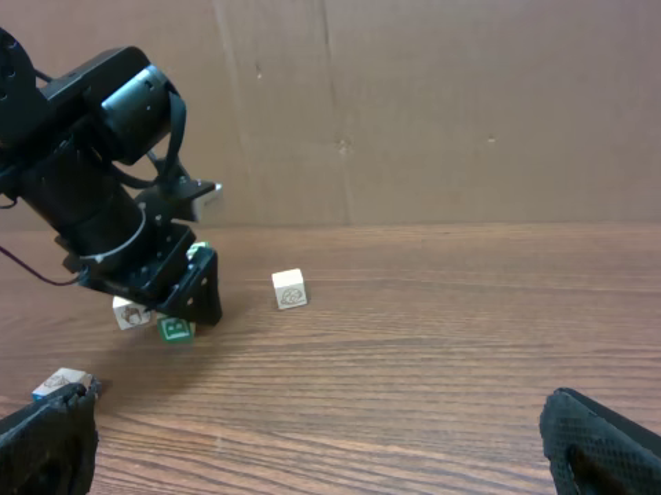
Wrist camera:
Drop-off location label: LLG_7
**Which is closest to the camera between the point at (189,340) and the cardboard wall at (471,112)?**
point at (189,340)

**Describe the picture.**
A black robot arm reaches down to some small blocks on a wooden surface, with a plain brown wall behind and dark gripper tips at the bottom corners.

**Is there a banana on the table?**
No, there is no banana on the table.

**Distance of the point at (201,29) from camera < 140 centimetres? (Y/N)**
Y.

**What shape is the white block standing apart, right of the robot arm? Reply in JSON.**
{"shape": "cube"}

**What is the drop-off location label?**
The drop-off location label is LLG_7.

